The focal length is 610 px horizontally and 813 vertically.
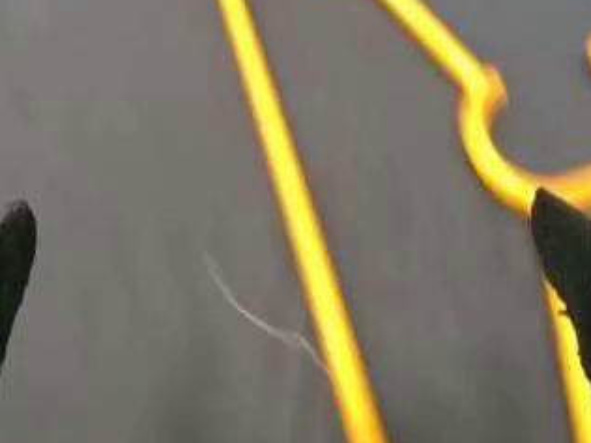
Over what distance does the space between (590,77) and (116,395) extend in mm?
253

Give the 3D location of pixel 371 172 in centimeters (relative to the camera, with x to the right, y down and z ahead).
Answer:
(3.2, -1.6, 26.7)

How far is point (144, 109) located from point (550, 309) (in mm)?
181

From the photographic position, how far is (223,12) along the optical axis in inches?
12.11

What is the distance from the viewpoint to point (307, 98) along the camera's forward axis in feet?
0.932

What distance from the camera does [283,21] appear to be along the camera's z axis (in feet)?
1.011

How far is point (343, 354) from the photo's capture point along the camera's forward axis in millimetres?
220

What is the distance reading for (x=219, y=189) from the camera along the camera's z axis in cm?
25.4

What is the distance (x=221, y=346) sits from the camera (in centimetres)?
22.3

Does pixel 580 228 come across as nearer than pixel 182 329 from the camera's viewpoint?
Yes

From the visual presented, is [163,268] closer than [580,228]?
No

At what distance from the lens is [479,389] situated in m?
0.228

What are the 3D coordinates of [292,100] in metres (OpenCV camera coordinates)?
(-0.002, -0.042, 0.282)

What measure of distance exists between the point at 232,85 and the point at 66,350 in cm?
12.2

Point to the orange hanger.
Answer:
[272,146]

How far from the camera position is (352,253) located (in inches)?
9.78

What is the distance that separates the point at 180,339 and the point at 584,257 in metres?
0.147
